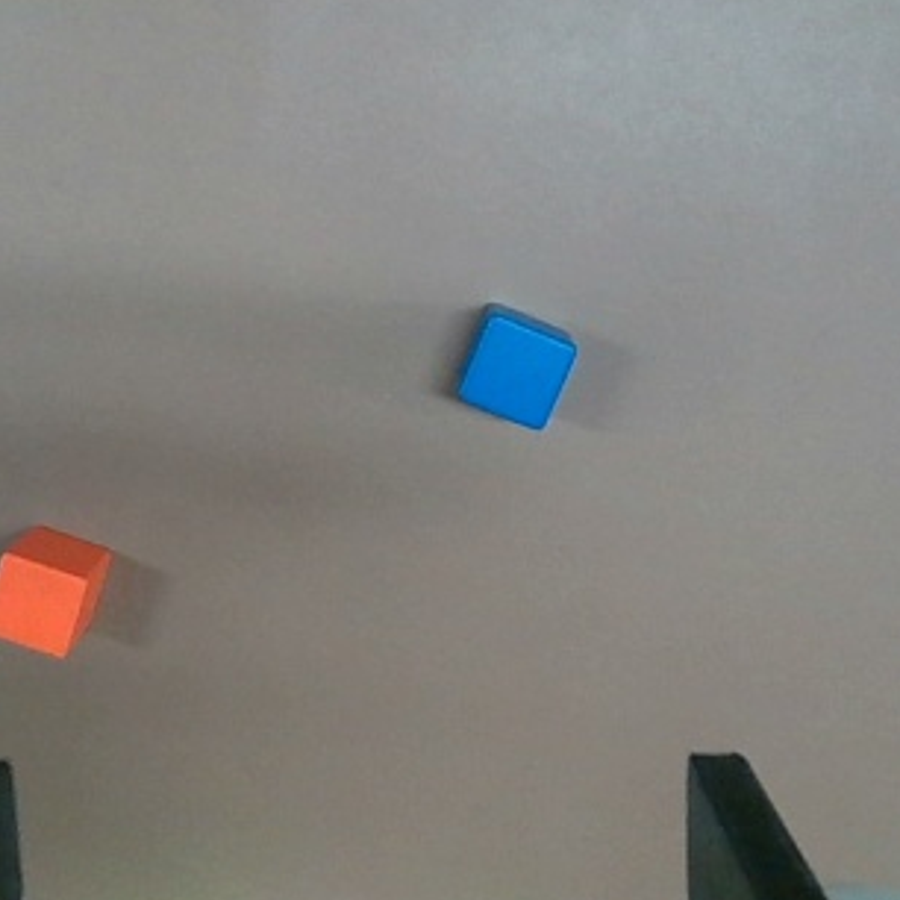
**Going left to right through the image, is the red block at pixel (51, 577) the first of the blue block at pixel (522, 357) and the red block at pixel (51, 577) you would count?**
yes

**Panning a tight window horizontally from the blue block at pixel (522, 357) toward the red block at pixel (51, 577): is that a pan to the left or right?**
left

